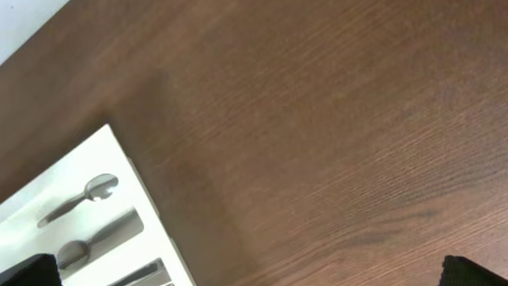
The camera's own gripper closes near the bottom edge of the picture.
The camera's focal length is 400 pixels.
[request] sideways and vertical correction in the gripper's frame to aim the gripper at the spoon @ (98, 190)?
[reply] Left by 17.6 centimetres; down by 18.6 centimetres
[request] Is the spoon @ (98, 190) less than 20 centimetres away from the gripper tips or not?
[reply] No
